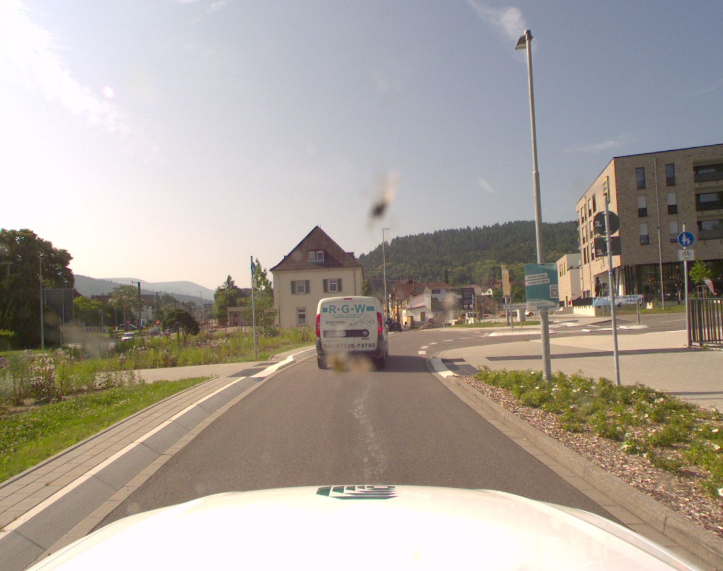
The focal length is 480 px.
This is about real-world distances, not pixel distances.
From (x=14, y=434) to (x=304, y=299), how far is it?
56.5 m

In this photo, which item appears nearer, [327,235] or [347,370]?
[347,370]

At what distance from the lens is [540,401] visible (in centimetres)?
684

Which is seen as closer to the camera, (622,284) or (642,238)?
(642,238)

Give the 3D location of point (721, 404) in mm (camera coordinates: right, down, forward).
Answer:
(5225, 1713, 7095)

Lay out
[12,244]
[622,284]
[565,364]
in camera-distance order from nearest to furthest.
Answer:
[565,364] → [622,284] → [12,244]

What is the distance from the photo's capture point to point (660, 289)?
181ft

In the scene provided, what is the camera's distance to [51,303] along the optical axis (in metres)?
54.6

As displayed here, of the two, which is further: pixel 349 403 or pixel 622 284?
pixel 622 284

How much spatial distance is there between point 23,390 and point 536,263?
9475 mm

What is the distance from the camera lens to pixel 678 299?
4961 centimetres

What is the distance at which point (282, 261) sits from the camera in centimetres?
6344

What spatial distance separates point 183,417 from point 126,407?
5.28 ft

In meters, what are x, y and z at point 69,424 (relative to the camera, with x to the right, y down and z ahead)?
(-4.17, 1.96, 6.68)

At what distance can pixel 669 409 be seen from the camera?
21.2 feet

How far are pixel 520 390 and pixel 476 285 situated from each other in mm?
60910

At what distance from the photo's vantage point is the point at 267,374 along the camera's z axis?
1122 cm

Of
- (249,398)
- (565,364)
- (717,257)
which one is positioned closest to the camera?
(249,398)

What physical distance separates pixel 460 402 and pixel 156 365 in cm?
1142

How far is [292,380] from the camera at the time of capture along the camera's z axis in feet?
33.6

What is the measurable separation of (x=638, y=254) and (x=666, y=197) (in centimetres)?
671

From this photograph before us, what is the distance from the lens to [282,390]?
908 centimetres

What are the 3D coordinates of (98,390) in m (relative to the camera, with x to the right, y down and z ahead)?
(-5.44, 2.14, 9.68)
